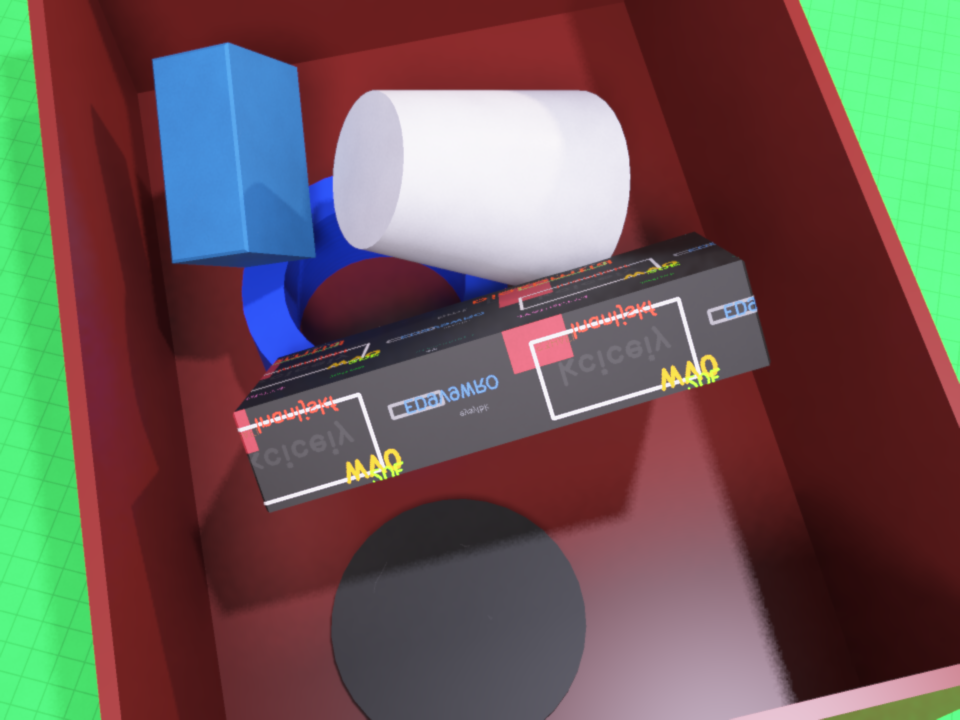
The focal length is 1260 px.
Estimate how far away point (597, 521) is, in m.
0.53
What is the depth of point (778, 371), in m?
0.52
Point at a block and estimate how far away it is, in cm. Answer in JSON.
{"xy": [233, 158], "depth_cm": 46.7}
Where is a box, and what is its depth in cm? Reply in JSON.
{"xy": [500, 368], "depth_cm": 39.8}
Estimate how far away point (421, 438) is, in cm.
40.3
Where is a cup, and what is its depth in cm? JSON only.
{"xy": [483, 180], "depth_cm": 44.6}
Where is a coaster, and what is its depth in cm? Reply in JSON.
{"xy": [458, 617], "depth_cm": 51.1}
